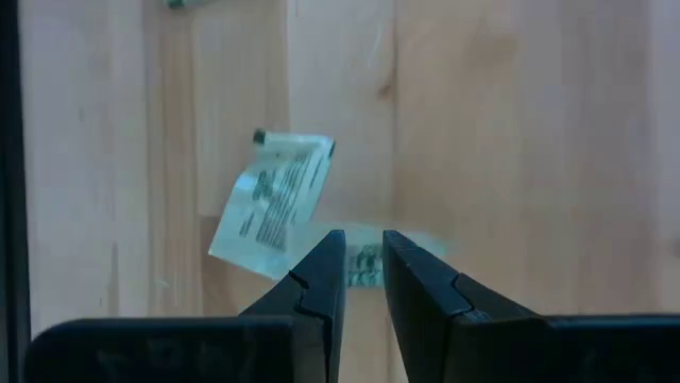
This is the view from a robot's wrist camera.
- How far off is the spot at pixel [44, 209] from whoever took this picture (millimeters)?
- around 170 millimeters
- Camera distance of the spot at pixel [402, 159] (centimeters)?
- around 13.6 centimeters
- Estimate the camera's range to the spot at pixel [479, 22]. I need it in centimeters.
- around 13.0 centimeters
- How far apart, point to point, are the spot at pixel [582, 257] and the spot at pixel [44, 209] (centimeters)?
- around 23.8 centimeters
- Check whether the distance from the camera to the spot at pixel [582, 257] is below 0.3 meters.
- yes
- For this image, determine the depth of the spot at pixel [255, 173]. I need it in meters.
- around 0.143 meters
